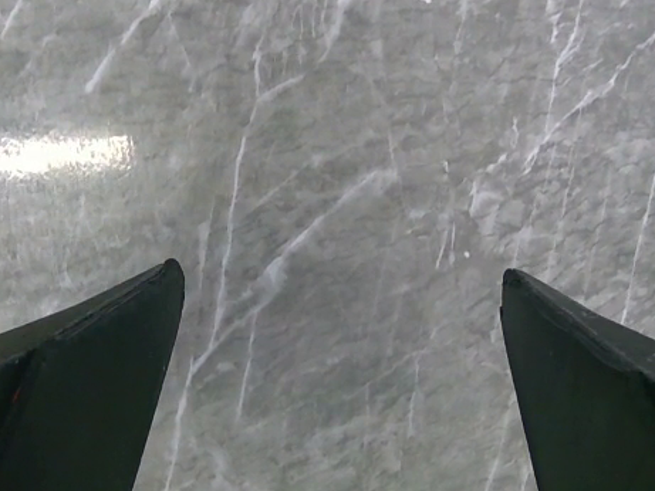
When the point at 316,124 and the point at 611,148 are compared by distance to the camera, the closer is the point at 316,124.
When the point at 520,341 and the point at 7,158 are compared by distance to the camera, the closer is the point at 520,341.
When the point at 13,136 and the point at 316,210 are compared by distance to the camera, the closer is the point at 13,136.
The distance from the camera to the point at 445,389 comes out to 0.35 m.
